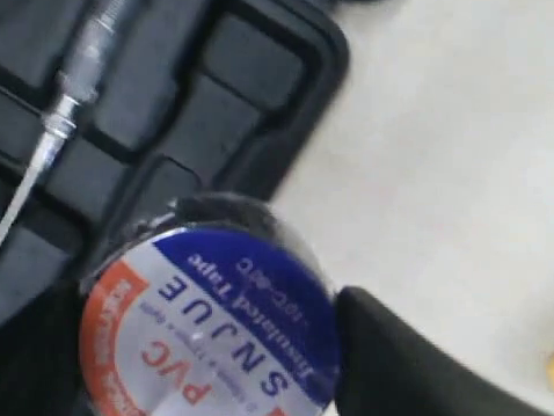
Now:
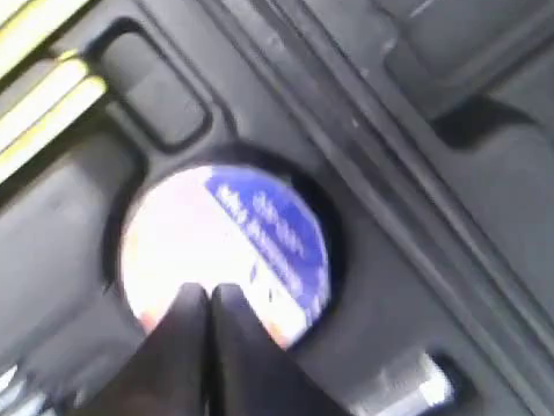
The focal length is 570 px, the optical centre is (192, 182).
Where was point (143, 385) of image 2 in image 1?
on the gripper
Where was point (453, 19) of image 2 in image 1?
out of view
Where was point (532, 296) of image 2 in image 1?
out of view
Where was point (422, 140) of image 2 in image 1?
out of view
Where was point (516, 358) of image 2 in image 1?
out of view
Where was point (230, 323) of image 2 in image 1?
on the gripper
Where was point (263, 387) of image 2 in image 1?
on the gripper
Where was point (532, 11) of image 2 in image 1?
out of view
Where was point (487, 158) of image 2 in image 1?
out of view
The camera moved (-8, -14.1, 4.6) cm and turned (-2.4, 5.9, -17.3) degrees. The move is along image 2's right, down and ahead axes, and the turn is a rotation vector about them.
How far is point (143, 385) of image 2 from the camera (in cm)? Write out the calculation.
Same point in image 1: it moves with the camera, so can't triangulate
Depth ~ 7.7 cm
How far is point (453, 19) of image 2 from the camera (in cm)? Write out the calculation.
Same point in image 1: out of view, so can't triangulate
Depth ~ 14.1 cm
